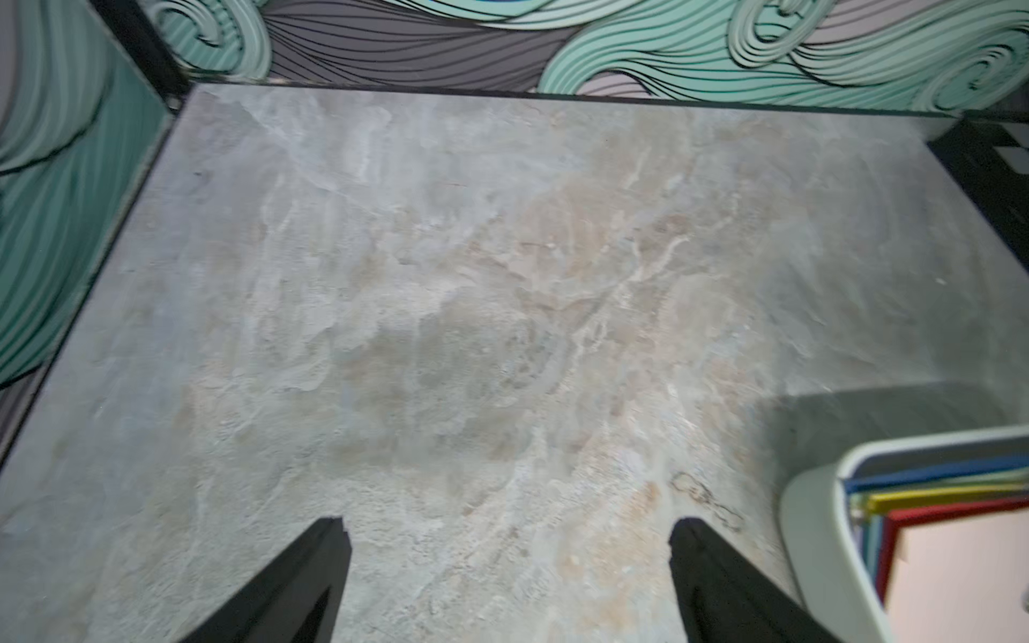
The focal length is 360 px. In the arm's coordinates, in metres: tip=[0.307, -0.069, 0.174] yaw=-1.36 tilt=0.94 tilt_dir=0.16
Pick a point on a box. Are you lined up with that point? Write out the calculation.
Box: at (819, 534)
Spot straight below the gripper: (488, 526)
Error right in the image ~ 0.205 m
Error up in the image ~ -0.004 m
Image right, in the arm's axes = (cos(yaw), sin(yaw)) = (cos(-1.36), sin(-1.36)) = (0.209, -0.978)
Image up, in the arm's axes = (-sin(yaw), cos(yaw)) = (0.978, 0.209)
Move = error right * image right + error up * image up = 0.205 * (0.209, -0.978) + (-0.004) * (0.978, 0.209) = (0.039, -0.201) m
Goal = tip + move = (0.307, -0.069) + (0.039, -0.201) = (0.346, -0.270) m
Length of the move = sqrt(0.039**2 + (-0.201)**2) = 0.205 m
Lined up (within 0.02 m)? 0.205 >= 0.02, so no
